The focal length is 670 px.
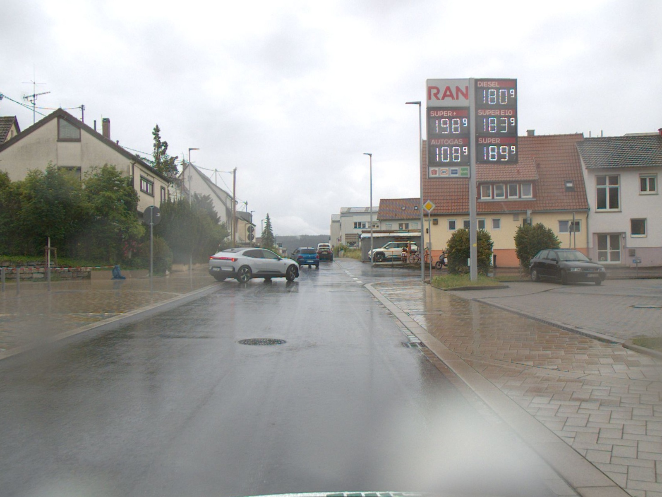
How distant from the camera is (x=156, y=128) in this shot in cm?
5998

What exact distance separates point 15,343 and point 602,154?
46.0m

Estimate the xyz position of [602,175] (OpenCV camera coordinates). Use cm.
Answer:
(1941, -494, 4730)

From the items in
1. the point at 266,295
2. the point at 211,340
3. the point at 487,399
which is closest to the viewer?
the point at 487,399

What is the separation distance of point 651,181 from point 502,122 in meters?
27.1

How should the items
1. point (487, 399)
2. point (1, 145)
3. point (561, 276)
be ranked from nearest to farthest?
point (487, 399) < point (561, 276) < point (1, 145)

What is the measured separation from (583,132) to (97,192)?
1404 inches

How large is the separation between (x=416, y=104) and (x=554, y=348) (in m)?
23.0

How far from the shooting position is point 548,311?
14907 mm

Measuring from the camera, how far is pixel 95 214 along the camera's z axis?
37.7 metres

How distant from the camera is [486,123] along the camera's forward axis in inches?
989

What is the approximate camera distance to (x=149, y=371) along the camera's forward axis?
8305mm

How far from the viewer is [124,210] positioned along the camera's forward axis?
3845 cm

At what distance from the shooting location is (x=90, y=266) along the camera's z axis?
3507cm

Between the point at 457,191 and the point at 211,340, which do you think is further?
the point at 457,191

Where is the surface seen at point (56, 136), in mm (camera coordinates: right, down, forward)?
(-17317, -6739, 42431)

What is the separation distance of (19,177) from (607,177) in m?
39.6

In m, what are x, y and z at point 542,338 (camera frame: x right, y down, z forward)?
(3.44, 1.39, 10.83)

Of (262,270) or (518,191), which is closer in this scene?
(262,270)

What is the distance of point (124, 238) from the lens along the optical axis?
130 feet

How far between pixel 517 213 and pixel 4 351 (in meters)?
42.7

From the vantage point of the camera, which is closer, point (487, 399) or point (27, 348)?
point (487, 399)

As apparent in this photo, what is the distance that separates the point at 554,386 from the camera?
730 centimetres
